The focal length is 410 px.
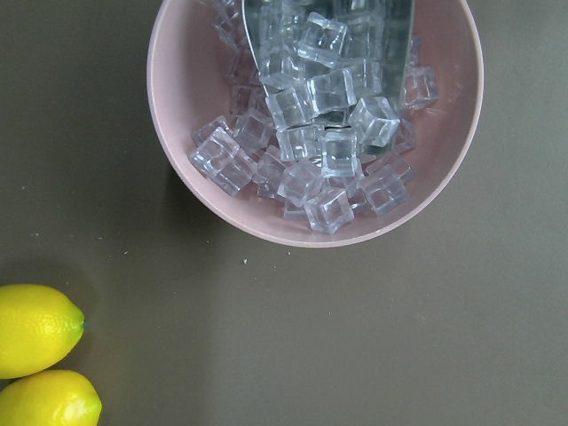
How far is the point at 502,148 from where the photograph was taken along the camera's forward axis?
0.343 meters

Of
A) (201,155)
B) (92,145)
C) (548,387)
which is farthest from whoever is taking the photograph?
(548,387)

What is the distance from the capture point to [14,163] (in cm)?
33.2

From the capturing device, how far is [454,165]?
0.248 m

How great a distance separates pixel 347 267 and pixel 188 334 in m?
0.144

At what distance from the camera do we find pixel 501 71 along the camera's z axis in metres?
0.340

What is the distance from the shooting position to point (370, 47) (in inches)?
9.89

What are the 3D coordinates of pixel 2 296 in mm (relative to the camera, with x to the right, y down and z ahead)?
(-202, 61, 292)

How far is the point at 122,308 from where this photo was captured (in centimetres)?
34.0

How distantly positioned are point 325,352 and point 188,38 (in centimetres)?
26.4

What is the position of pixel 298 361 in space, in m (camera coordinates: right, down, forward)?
(0.011, 0.127, 0.347)

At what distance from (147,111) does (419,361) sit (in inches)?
12.16

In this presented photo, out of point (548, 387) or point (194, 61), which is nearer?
point (194, 61)

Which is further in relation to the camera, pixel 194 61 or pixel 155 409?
pixel 155 409

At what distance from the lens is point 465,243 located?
34.6 cm

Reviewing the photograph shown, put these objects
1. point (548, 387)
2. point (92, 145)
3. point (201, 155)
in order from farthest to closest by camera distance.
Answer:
point (548, 387) > point (92, 145) > point (201, 155)

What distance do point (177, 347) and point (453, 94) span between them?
0.940 feet

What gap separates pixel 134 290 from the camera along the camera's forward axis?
340mm

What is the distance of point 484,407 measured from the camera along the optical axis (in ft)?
1.161

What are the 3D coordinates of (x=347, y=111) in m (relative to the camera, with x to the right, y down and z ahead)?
(0.039, -0.062, 0.255)

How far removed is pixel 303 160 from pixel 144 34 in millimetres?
181

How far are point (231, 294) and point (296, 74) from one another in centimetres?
18.5

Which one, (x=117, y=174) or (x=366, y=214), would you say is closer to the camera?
(x=366, y=214)
